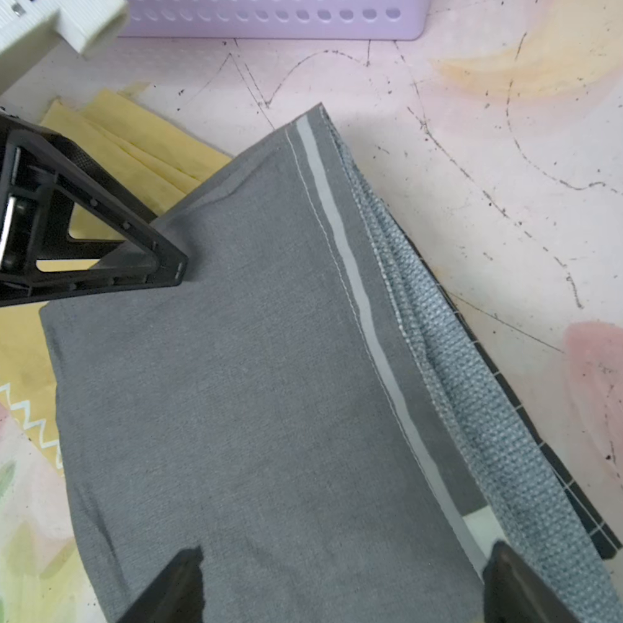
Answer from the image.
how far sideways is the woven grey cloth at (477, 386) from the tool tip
61 mm to the right.
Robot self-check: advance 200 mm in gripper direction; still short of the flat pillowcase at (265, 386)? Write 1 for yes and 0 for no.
0
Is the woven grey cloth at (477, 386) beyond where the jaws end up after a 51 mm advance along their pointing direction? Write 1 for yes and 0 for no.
1
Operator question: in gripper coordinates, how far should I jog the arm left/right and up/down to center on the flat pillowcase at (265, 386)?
38 mm to the left, then 28 mm down.
